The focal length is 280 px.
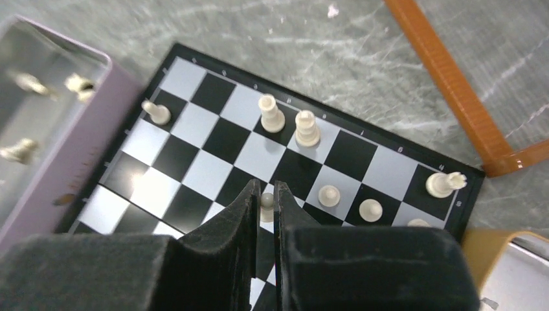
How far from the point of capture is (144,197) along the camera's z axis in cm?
22.6

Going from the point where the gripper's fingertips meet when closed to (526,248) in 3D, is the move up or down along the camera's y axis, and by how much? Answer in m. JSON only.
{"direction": "down", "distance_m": 0.048}

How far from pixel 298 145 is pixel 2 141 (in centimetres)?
28.6

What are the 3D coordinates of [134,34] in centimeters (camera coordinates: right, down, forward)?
(-14.9, -12.3, 28.5)

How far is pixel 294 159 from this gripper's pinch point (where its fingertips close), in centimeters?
7.5

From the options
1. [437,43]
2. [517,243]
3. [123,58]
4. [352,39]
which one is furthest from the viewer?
[123,58]

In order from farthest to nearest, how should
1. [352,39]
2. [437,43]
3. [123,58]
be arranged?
[123,58] → [352,39] → [437,43]

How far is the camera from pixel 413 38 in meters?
0.229

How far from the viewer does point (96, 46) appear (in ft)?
0.939

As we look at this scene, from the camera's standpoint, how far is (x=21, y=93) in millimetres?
272

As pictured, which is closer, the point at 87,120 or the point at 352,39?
the point at 87,120

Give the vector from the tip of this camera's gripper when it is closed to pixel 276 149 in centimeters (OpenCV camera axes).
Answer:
(0.4, -2.2, 7.4)

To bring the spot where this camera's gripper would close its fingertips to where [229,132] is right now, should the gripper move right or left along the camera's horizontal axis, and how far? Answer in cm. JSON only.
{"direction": "left", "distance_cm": 3.5}

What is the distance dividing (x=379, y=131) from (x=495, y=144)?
80 millimetres

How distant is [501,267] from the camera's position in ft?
0.650

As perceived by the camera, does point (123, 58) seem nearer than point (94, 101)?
No

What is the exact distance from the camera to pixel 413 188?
0.206 meters

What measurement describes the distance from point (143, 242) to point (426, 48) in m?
0.250

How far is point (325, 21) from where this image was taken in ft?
0.869

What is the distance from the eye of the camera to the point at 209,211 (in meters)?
0.217

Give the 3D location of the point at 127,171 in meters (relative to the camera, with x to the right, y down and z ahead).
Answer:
(-0.127, 0.014, 0.233)

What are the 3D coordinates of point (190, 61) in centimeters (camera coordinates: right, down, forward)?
(-8.0, -8.3, 25.1)

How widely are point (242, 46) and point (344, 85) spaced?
103 mm

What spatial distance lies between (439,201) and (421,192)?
0.014 meters

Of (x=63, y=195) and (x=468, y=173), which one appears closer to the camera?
(x=468, y=173)

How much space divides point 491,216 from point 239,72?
230mm

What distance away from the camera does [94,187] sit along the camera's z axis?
0.765 feet
